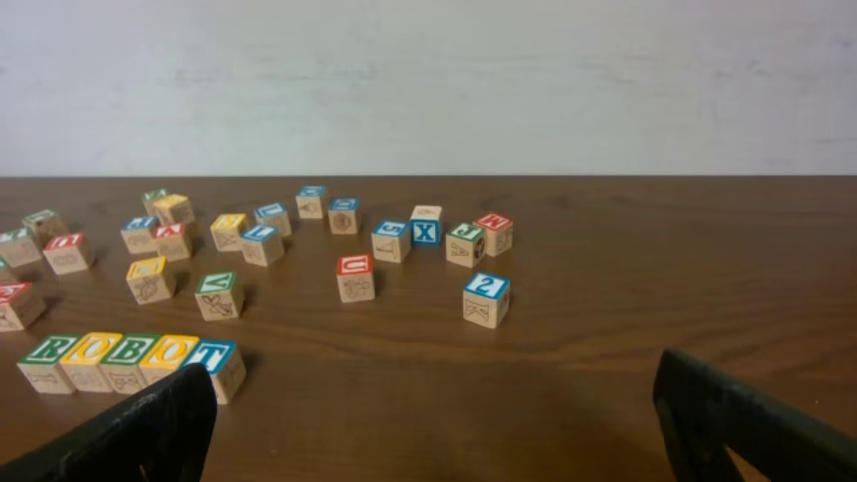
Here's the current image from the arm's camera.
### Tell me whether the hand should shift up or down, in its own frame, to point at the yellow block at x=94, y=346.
Down.

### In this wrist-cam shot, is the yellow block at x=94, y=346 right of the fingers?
No.

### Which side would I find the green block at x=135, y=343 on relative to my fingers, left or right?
Left.

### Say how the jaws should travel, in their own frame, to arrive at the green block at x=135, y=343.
0.209 m left, 0.127 m down and 0.178 m forward.

